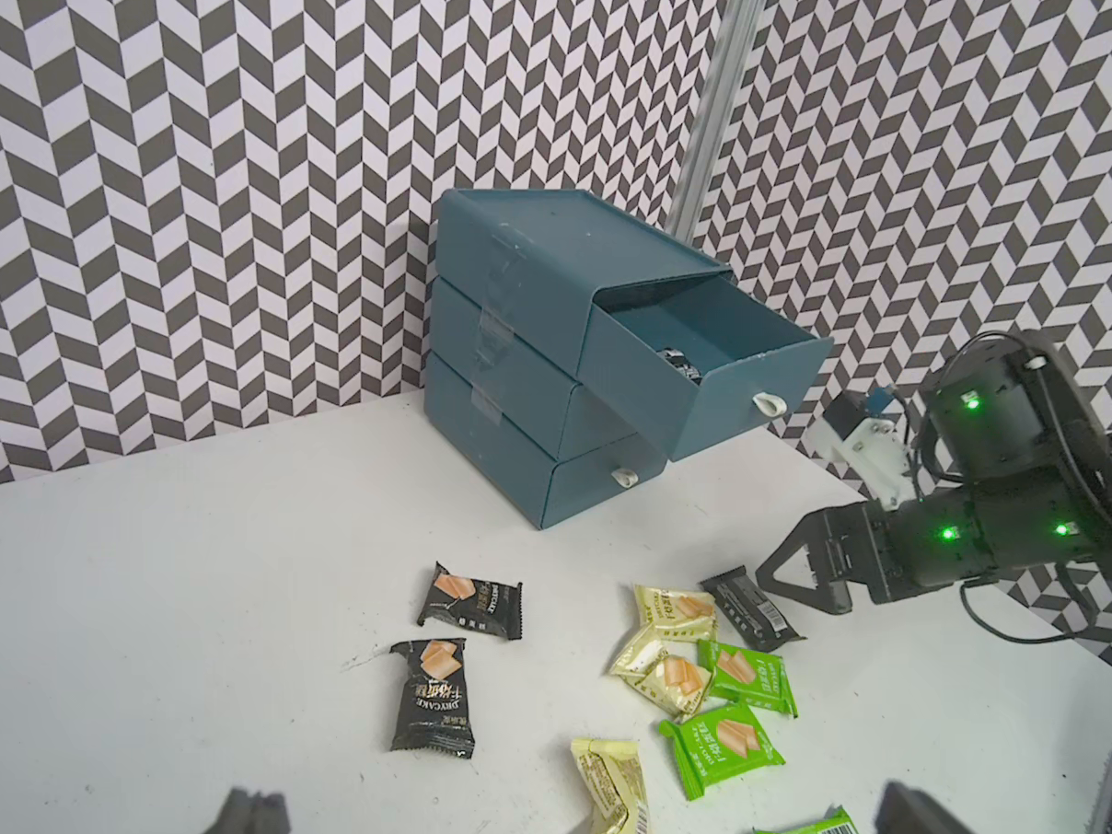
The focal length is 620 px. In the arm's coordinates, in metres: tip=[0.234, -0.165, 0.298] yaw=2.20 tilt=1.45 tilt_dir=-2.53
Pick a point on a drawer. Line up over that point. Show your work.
Drawer: pixel (550, 407)
Going straight down, the gripper lands: below the picture
Gap right in the picture ≈ 0.040 m
Gap up in the picture ≈ 0.399 m
Picture right, in the arm's axes = (cos(yaw), sin(yaw)) = (cos(2.20), sin(2.20)) = (-0.589, 0.808)
Picture up, in the arm's axes = (-sin(yaw), cos(yaw)) = (-0.808, -0.589)
Move = gap right × picture right + gap up × picture up = 0.040 × (-0.589, 0.808) + 0.399 × (-0.808, -0.589) = (-0.346, -0.203) m
Goal = tip + move = (0.234, -0.165) + (-0.346, -0.203) = (-0.112, -0.368) m
Distance to move = √((-0.346)² + (-0.203)²) = 0.401 m
Lined up before moving (within 0.02 m)? 0.401 ≥ 0.02, so no
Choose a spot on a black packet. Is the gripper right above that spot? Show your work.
Black packet: pixel (434, 695)
Going straight down, the gripper lands: below the picture
Gap right in the picture ≈ -0.020 m
Gap up in the picture ≈ 0.207 m
Picture right, in the arm's axes = (cos(yaw), sin(yaw)) = (cos(2.20), sin(2.20)) = (-0.589, 0.808)
Picture up, in the arm's axes = (-sin(yaw), cos(yaw)) = (-0.808, -0.589)
Move = gap right × picture right + gap up × picture up = -0.020 × (-0.589, 0.808) + 0.207 × (-0.808, -0.589) = (-0.155, -0.138) m
Goal = tip + move = (0.234, -0.165) + (-0.155, -0.138) = (0.079, -0.303) m
Distance to move = √((-0.155)² + (-0.138)²) = 0.208 m
Lined up (within 0.02 m)? 0.208 ≥ 0.02, so no
